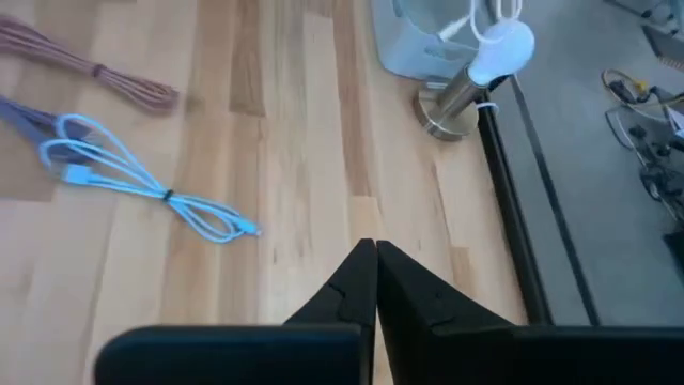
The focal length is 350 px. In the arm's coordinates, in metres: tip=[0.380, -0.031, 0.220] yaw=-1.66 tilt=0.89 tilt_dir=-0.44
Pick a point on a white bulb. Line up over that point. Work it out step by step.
White bulb: pixel (504, 55)
Where the gripper would land: (252, 324)
Gap right in the image ≈ 0.222 m
Gap up in the image ≈ 0.279 m
Image right, in the arm's axes = (cos(yaw), sin(yaw)) = (cos(-1.66), sin(-1.66)) = (-0.089, -0.996)
Image up, in the arm's axes = (-sin(yaw), cos(yaw)) = (0.996, -0.089)
Move = gap right * image right + gap up * image up = 0.222 * (-0.089, -0.996) + 0.279 * (0.996, -0.089) = (0.258, -0.246) m
Target = tip + move = (0.380, -0.031) + (0.258, -0.246) = (0.638, -0.277) m
Length of the move = sqrt(0.258^2 + (-0.246)^2) = 0.356 m
Lined up before the move (within 0.02 m)? 0.356 >= 0.02, so no
